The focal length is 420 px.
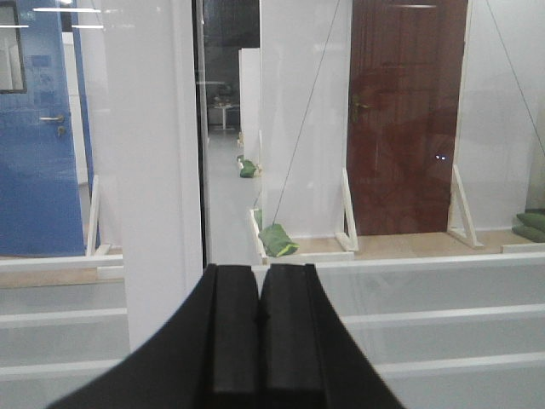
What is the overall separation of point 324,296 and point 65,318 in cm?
46.8

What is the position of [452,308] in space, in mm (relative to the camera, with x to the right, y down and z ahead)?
(213, 137, 475)

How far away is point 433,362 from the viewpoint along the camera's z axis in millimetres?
464

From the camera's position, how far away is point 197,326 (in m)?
0.09

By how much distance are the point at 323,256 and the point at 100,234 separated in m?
0.25

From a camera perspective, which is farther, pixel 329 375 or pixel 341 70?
pixel 341 70

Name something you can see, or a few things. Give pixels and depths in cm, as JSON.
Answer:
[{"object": "white stile", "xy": [157, 170], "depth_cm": 41.8}]

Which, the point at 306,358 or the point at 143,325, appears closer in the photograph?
the point at 306,358

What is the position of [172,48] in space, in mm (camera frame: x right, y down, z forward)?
(-84, -128, 398)

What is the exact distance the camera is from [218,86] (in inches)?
17.29

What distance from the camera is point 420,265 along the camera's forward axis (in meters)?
0.47

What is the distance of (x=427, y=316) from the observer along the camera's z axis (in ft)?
1.53

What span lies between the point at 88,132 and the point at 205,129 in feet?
0.41

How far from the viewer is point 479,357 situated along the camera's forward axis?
19.11 inches

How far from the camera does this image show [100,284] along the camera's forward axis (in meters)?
0.47

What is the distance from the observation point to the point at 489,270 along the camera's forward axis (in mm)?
492

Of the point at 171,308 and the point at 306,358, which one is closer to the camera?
the point at 306,358

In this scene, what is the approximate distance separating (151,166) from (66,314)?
0.21m
